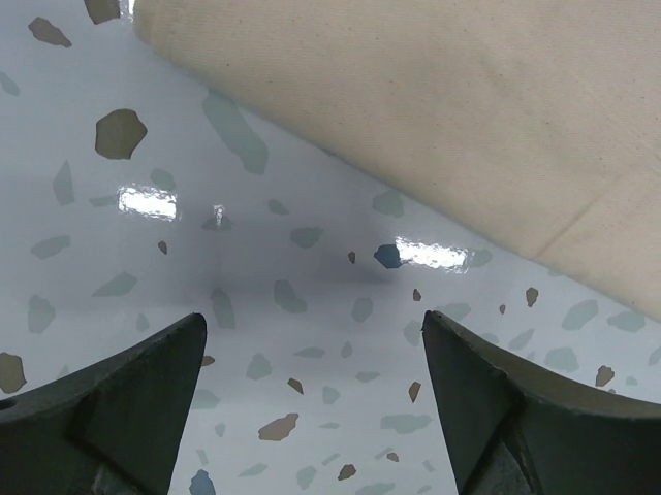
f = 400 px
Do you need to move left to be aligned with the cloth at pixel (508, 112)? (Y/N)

N

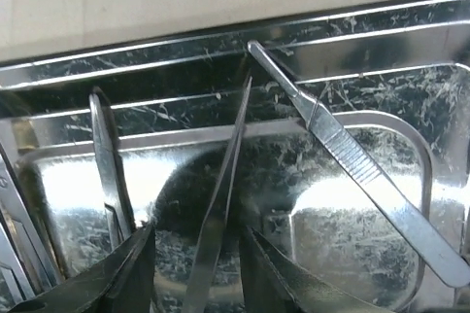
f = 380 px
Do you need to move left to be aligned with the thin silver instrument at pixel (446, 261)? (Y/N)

N

